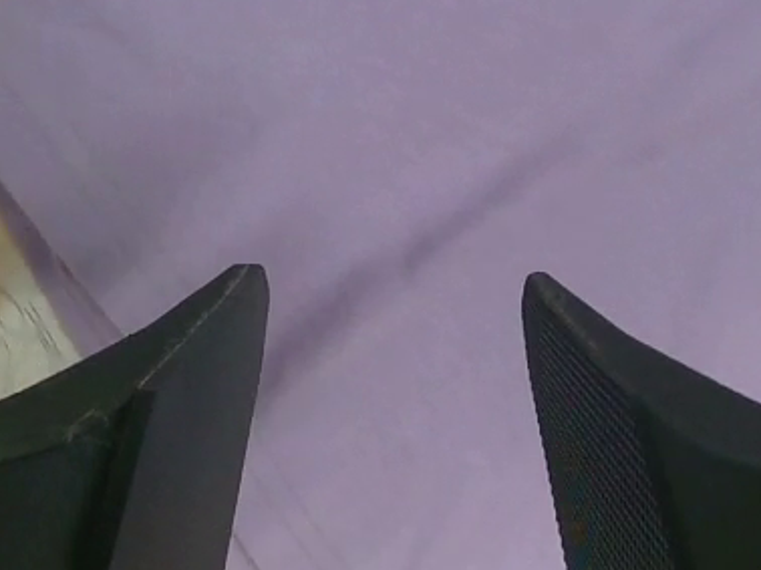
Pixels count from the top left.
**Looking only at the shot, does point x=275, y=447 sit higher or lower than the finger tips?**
Lower.

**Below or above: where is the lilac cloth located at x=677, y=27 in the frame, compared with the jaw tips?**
Above.

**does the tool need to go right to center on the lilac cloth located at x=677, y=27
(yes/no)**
Yes.

